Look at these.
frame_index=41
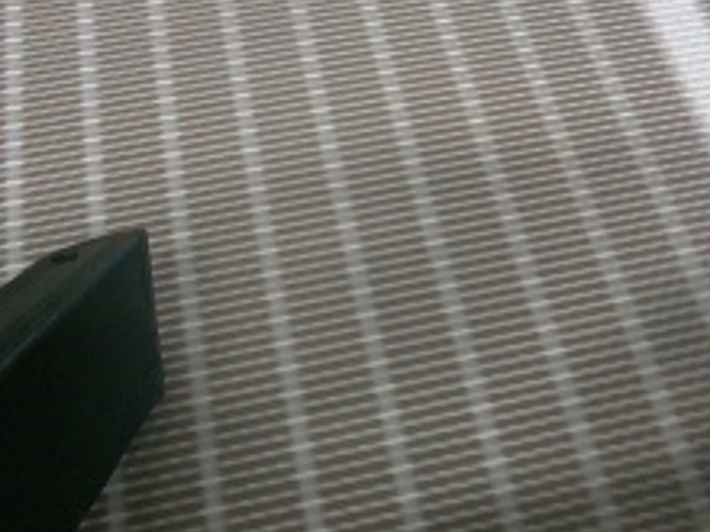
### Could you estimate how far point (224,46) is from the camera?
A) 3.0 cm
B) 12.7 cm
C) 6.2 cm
B

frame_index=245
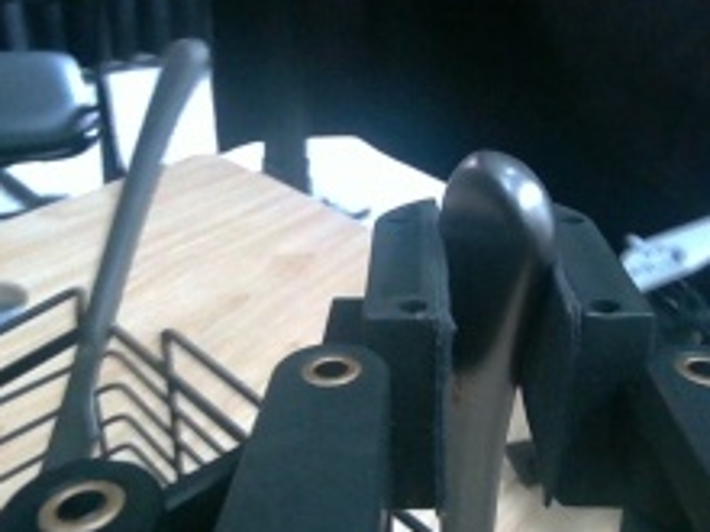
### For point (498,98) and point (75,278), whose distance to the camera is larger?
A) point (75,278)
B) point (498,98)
B

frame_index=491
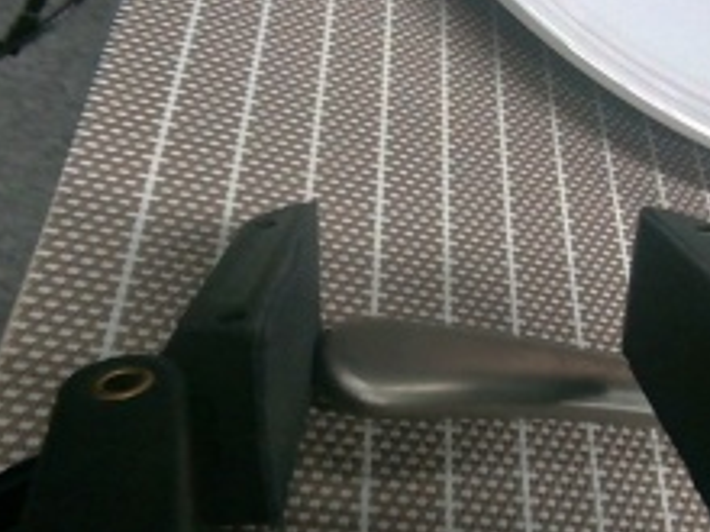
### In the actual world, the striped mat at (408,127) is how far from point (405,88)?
1.0 cm

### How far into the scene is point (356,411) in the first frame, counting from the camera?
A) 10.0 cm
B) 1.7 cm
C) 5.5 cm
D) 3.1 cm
A

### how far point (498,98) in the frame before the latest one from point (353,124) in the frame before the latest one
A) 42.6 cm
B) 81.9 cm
A

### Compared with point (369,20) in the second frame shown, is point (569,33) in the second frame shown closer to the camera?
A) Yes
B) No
A

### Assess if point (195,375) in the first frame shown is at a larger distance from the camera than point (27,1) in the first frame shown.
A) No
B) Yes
A

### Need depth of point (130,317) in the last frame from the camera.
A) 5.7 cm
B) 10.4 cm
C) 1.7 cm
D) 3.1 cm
B

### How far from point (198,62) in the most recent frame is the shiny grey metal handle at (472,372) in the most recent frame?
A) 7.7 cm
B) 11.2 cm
A

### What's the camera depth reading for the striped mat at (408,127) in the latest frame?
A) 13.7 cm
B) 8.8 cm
A

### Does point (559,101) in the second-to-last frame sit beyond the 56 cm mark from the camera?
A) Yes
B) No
A

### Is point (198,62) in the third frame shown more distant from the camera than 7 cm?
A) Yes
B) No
A

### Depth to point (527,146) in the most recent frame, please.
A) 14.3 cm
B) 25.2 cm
A

